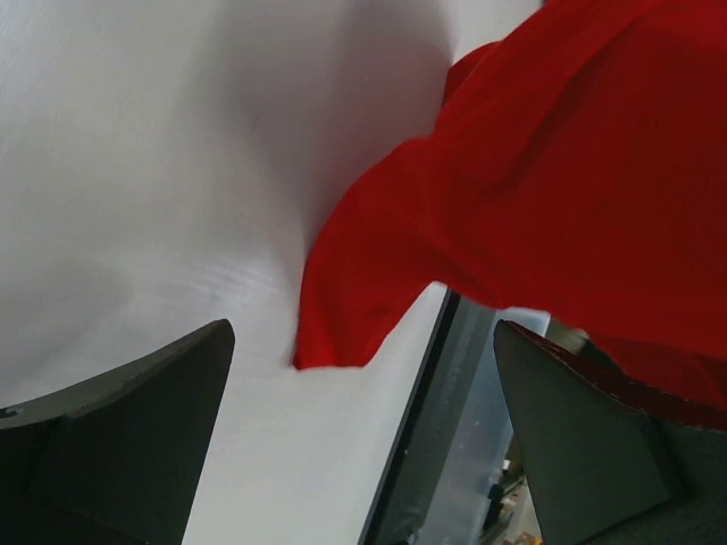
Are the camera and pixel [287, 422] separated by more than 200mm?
Yes.
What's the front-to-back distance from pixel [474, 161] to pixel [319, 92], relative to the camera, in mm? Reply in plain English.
The depth of pixel [319, 92] exceeds that of pixel [474, 161] by 41mm.
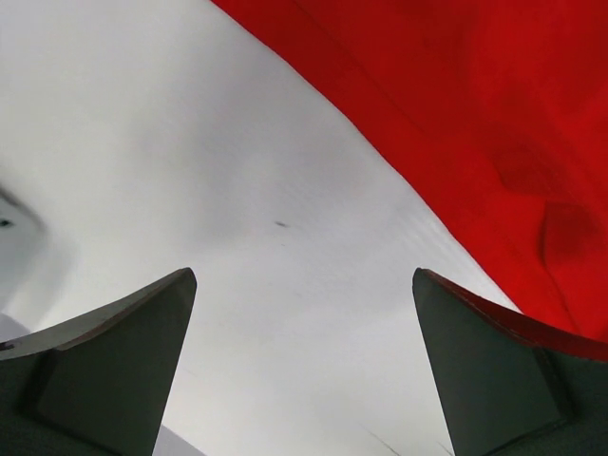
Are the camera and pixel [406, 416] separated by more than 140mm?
Yes.
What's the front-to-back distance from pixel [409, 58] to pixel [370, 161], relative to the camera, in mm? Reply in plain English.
The depth of pixel [370, 161] exceeds that of pixel [409, 58] by 30mm.
